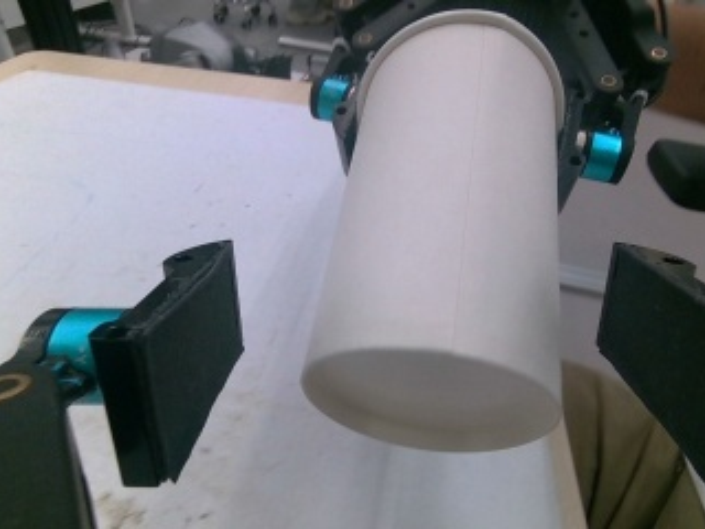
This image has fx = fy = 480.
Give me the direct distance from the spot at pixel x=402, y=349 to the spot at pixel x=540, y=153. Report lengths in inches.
2.8 in
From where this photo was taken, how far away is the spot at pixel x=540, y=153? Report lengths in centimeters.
12.6 cm
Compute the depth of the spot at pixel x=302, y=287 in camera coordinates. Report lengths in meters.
0.290 m
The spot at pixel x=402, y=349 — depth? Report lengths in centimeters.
9.1 cm
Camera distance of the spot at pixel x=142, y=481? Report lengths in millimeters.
74 mm
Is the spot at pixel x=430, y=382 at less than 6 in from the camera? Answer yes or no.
yes
